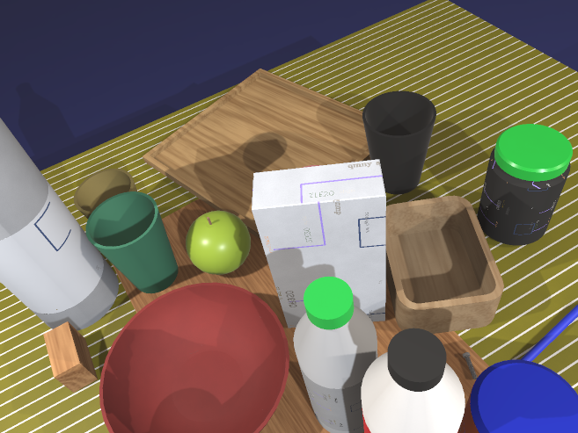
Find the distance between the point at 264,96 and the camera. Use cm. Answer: 73.9 centimetres.
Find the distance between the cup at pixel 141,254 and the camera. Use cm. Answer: 48.6 centimetres.
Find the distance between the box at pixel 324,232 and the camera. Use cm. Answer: 38.1 centimetres.
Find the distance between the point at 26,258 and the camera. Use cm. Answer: 43.8 centimetres.
